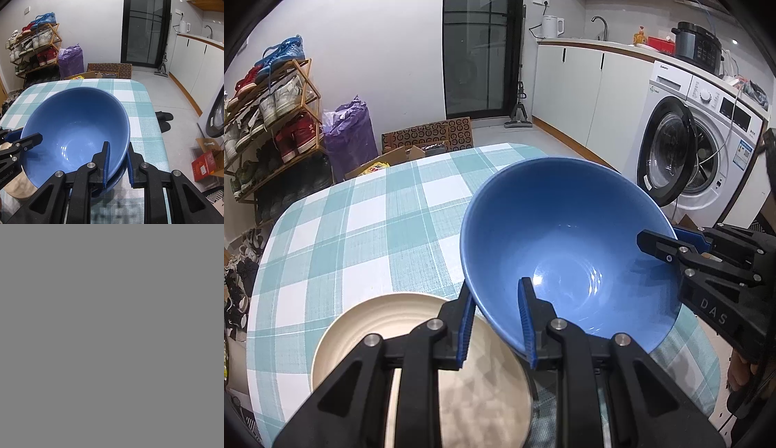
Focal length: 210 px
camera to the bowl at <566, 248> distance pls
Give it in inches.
7.9 inches

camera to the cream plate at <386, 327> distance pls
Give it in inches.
6.9 inches

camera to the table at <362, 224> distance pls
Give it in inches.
11.8 inches

